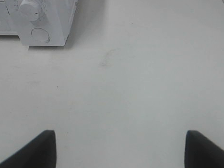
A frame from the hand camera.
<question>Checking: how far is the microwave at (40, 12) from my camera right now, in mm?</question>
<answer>Estimated at 456 mm.</answer>
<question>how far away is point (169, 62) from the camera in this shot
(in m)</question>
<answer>The depth is 0.501 m.</answer>
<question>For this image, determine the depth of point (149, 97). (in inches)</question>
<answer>Close to 17.3 in.</answer>
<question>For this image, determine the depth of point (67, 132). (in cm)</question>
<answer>About 39.7 cm from the camera.</answer>
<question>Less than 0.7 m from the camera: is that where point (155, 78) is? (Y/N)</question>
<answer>Y</answer>
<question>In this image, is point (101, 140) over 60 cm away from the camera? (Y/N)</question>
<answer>N</answer>
